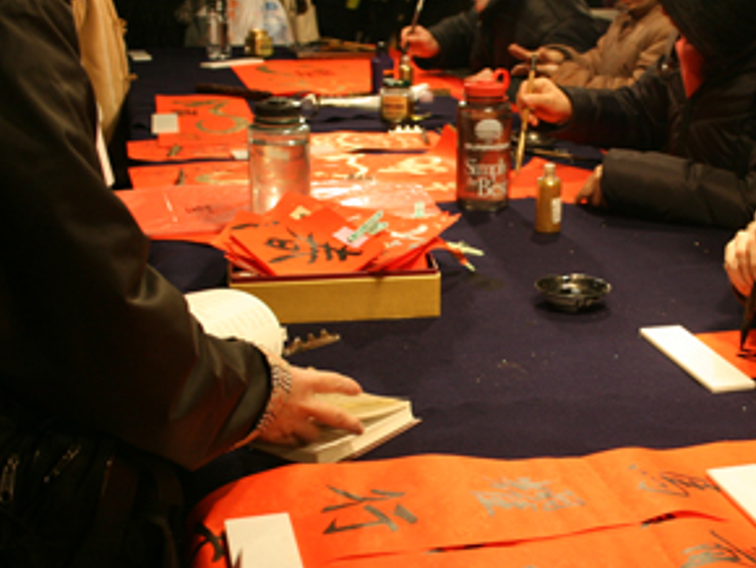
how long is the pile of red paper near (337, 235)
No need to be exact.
37 cm.
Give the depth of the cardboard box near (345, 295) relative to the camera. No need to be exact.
197 cm.
